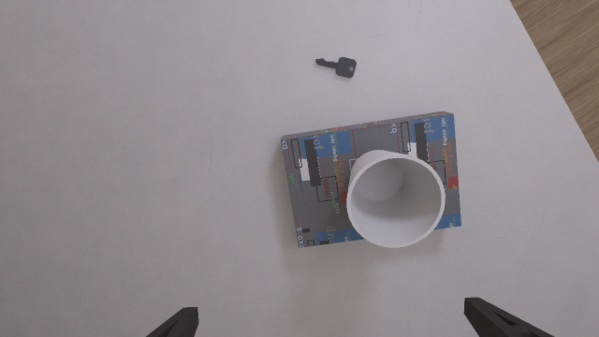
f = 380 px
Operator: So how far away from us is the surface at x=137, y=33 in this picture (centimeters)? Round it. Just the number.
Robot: 40
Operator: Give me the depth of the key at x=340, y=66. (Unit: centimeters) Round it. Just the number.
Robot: 40
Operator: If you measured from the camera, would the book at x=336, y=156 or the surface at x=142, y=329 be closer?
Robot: book at x=336, y=156
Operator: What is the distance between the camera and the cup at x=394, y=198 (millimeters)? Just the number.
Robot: 384
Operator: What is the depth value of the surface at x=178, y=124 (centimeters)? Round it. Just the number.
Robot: 42
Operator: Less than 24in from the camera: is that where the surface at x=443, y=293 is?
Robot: Yep.
